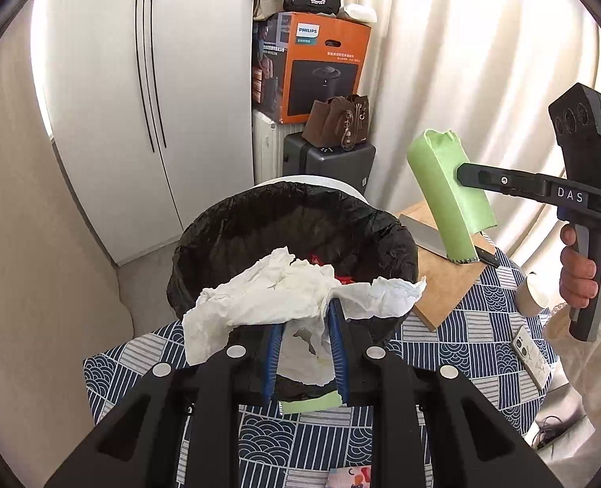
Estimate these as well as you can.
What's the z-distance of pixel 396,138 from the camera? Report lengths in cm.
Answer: Approximately 102.3cm.
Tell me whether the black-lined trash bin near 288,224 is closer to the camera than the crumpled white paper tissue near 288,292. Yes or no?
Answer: No
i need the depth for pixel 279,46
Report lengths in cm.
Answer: It's 76.5cm away.
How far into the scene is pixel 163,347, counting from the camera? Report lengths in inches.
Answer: Estimated at 12.8in.
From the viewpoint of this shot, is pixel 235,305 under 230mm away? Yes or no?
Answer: Yes
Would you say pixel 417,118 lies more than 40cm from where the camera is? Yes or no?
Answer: Yes
